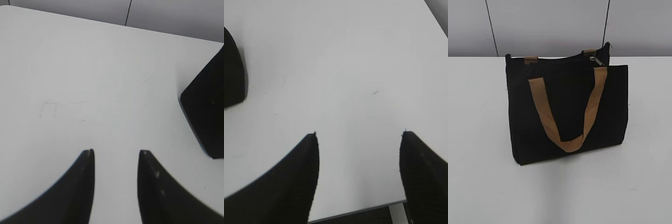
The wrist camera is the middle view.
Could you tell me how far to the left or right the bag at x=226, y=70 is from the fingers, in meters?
left by 0.203 meters
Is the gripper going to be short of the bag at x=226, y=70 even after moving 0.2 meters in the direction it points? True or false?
true
